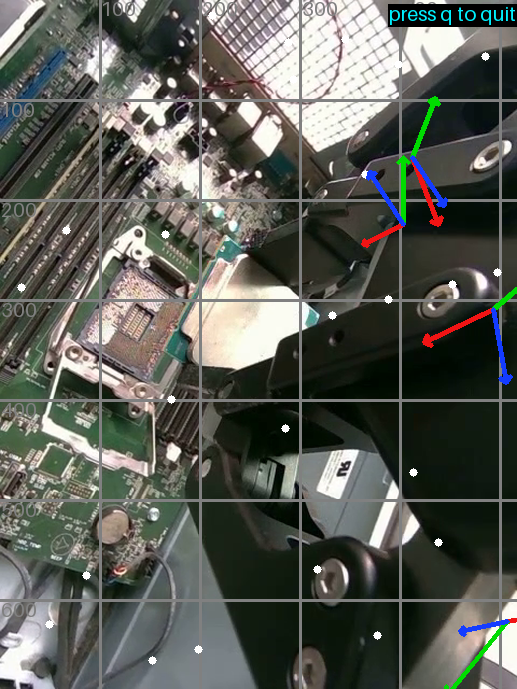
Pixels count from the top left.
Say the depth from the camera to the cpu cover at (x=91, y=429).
24.9 centimetres
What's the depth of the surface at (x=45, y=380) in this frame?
23.5 centimetres
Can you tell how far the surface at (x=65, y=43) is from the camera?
22.0 centimetres
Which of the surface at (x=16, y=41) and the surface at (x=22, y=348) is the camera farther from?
The surface at (x=22, y=348)
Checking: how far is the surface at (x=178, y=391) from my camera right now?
28.0 centimetres
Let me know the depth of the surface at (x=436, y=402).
6.6 centimetres
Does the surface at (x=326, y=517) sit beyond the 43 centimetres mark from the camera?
No
